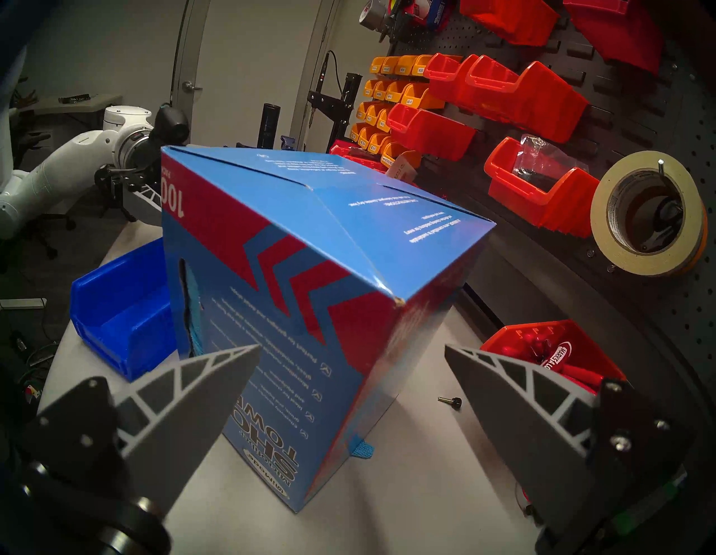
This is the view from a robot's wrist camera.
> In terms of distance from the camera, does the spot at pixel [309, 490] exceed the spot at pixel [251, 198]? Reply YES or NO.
YES.
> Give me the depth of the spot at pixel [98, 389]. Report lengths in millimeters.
46 millimetres.
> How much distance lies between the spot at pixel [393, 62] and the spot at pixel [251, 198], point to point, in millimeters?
839 millimetres.
